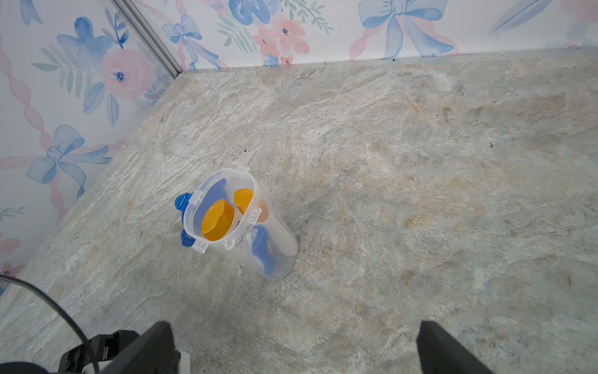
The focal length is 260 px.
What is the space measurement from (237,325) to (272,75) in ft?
1.656

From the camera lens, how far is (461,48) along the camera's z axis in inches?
17.52

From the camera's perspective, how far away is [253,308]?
13.26 inches

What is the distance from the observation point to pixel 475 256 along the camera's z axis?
283mm

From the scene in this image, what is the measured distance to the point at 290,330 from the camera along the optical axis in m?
0.307

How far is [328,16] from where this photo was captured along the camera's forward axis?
1.651ft

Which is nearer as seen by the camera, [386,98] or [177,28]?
[386,98]

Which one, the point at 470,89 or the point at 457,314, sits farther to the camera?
the point at 470,89

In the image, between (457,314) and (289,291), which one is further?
(289,291)

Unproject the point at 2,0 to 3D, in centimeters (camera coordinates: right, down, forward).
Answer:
(-60.1, -35.2, 52.2)

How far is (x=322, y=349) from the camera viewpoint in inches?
11.24

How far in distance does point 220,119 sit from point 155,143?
0.596ft

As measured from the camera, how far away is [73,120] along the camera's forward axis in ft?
2.121

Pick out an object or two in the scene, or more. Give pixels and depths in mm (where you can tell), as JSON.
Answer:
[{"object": "slim yellow-capped tube", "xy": [243, 200]}, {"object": "blue toothbrush", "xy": [263, 248], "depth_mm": 274}, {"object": "yellow-capped bottle", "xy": [218, 219], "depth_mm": 273}]

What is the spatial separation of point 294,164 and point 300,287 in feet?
0.632

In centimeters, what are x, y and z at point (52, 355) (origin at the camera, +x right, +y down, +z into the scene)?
(-39.0, 25.0, 40.5)

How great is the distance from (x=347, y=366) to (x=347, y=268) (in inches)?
3.79

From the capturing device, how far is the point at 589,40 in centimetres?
36.7
